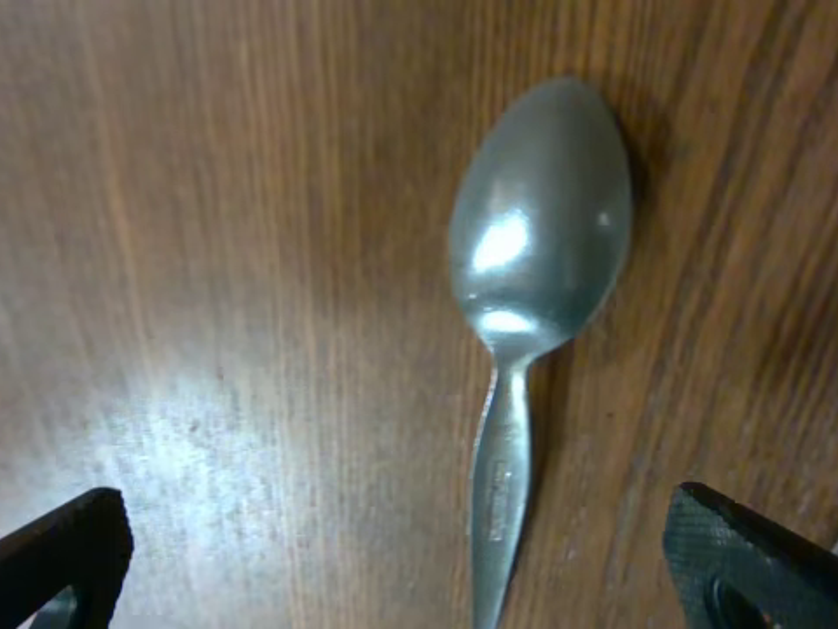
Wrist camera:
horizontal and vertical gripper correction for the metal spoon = 2.2 cm to the right, then 4.7 cm up
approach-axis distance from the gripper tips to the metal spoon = 1.3 cm
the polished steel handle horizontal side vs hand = right
